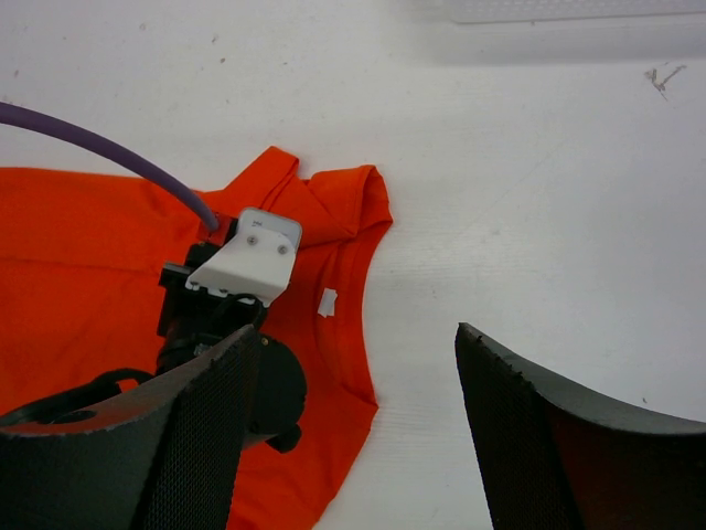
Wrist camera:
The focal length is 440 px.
The spot at pixel x=538, y=487 is how far from the camera (m)? Number only. -> 0.085
The spot at pixel x=191, y=326 vs the spot at pixel x=230, y=126: is the first one nearer the camera? -> yes
Range to the spot at pixel x=126, y=462 (m)? Number only. -> 0.067
Give me the range from the camera to the spot at pixel x=19, y=193. Give it in m. Number only. -> 0.481
Which one is closer to the lens, the spot at pixel x=577, y=309 or the spot at pixel x=97, y=63, in this image? -> spot at pixel x=577, y=309
Give an estimate of the distance between the spot at pixel x=19, y=193 and the spot at pixel x=126, y=462. Give it in m. Number only. -> 0.554
